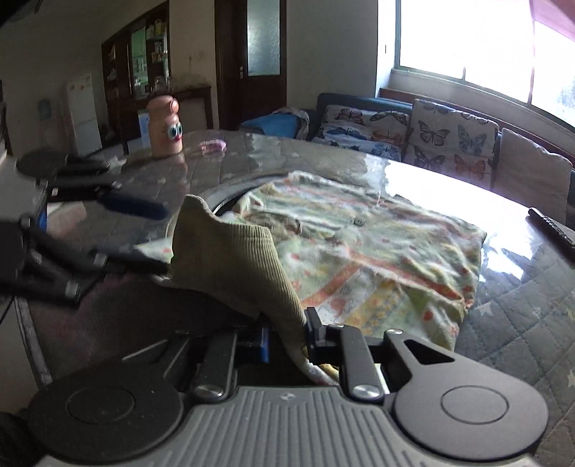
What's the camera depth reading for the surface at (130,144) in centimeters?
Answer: 344.5 centimeters
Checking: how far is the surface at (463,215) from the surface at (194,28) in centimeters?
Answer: 315.6 centimeters
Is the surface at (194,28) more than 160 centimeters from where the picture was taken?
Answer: yes
